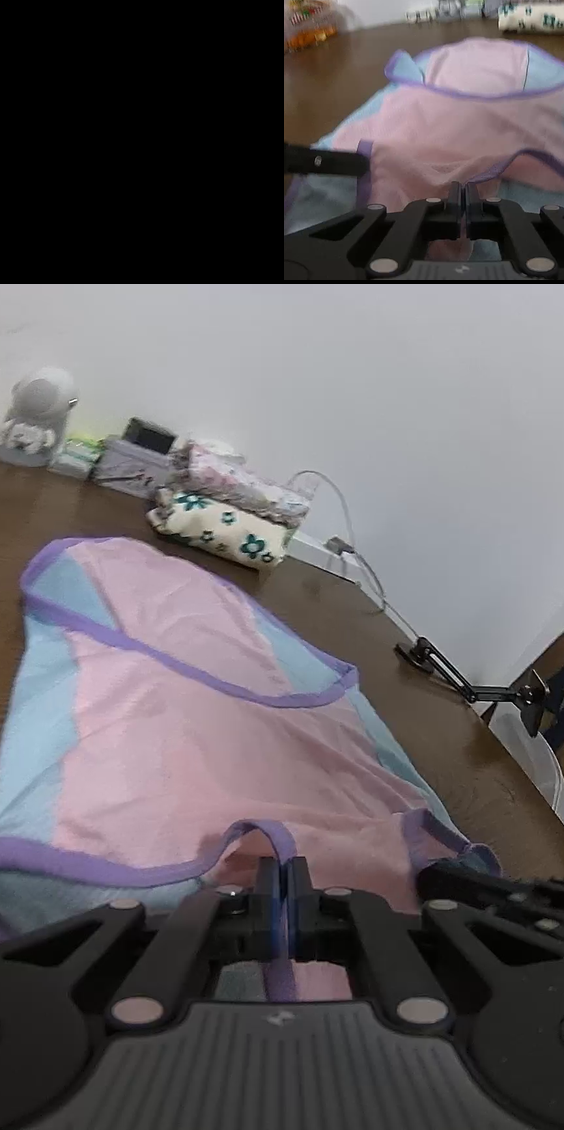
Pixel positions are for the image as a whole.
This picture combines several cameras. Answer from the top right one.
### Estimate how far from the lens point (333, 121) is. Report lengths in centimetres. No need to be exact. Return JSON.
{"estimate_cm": 34}

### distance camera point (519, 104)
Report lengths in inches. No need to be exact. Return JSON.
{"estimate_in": 10}

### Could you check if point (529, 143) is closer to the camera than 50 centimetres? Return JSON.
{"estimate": true}

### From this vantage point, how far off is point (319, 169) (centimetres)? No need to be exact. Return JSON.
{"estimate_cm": 17}

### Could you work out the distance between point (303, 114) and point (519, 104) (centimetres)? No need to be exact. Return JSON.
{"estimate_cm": 31}

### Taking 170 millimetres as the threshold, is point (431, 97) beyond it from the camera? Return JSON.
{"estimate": true}

